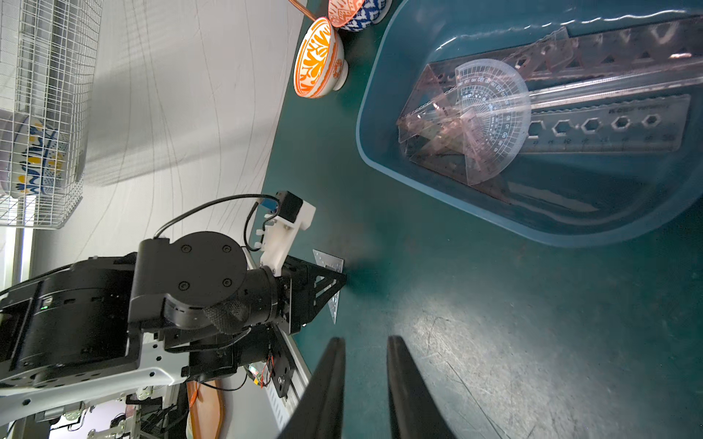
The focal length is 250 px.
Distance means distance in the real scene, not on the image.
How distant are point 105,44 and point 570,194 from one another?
28.42 inches

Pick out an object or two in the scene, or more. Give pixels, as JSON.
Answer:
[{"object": "clear protractor", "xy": [494, 113]}]

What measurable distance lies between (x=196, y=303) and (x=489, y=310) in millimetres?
231

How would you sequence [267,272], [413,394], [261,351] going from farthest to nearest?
1. [261,351]
2. [267,272]
3. [413,394]

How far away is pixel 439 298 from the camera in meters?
0.247

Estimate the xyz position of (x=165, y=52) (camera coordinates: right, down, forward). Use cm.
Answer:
(-38.2, -30.3, 49.0)

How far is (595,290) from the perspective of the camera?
0.167 m

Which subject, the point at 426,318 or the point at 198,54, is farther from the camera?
the point at 198,54

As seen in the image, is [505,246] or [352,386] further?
[352,386]

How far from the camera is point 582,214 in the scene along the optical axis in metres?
0.177

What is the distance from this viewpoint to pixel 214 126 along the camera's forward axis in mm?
577

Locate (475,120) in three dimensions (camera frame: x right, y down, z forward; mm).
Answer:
(109, -81, 227)

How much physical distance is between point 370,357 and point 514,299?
0.179 m

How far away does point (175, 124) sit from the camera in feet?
1.768

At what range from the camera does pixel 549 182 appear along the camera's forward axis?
19.2cm

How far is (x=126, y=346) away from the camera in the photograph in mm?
192

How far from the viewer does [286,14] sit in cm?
57.5

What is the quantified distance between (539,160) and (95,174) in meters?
0.743
